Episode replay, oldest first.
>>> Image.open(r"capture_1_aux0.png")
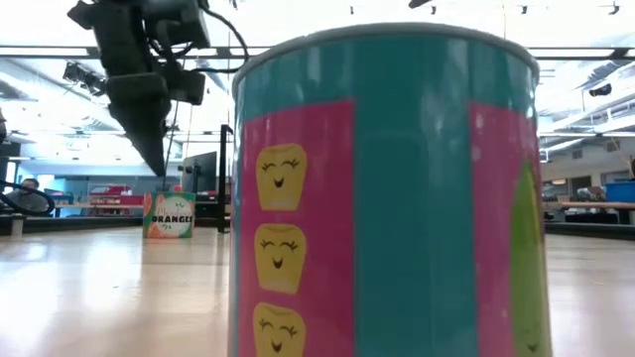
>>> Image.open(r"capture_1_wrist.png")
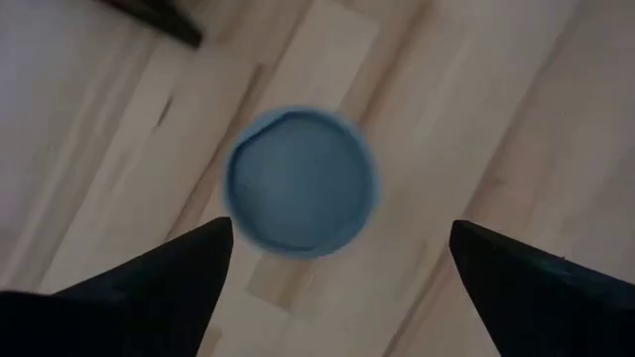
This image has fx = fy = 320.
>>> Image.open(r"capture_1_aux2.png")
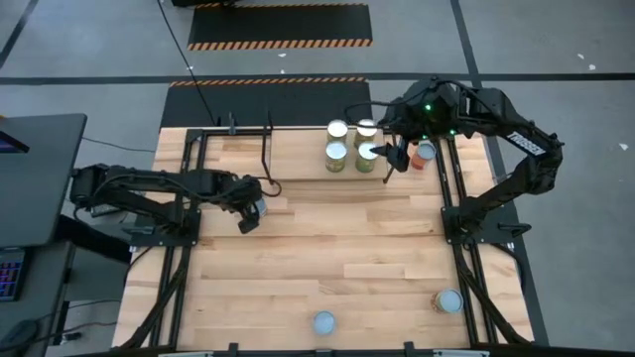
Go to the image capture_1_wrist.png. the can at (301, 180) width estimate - 0.06 meters
